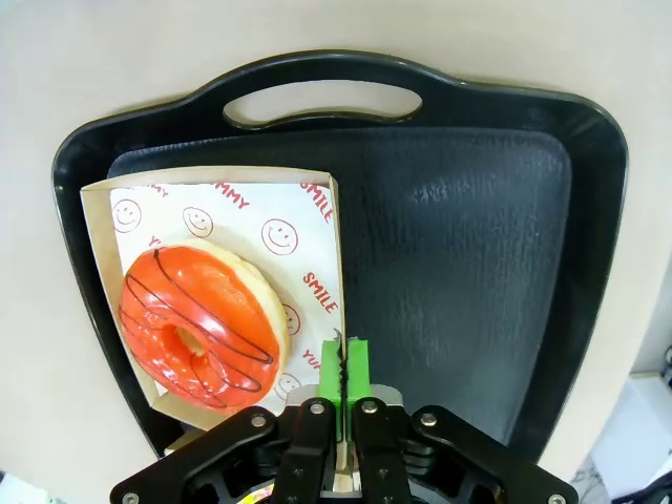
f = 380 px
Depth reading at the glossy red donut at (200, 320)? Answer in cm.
14.9
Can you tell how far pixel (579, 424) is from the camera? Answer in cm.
24.9
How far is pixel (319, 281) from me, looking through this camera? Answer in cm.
15.6
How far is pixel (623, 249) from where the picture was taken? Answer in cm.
18.5
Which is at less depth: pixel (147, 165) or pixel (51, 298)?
pixel (147, 165)
